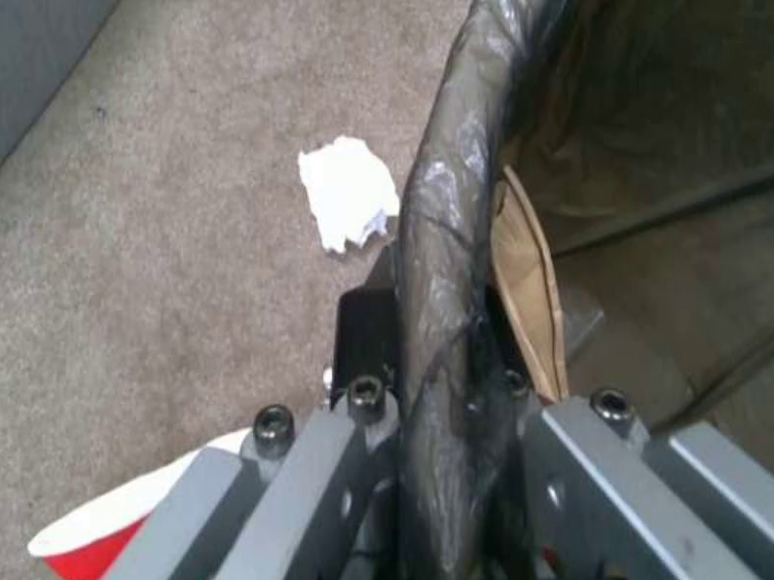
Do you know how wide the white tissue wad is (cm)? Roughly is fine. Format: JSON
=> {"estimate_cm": 9}
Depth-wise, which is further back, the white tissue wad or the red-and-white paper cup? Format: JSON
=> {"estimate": "white tissue wad"}
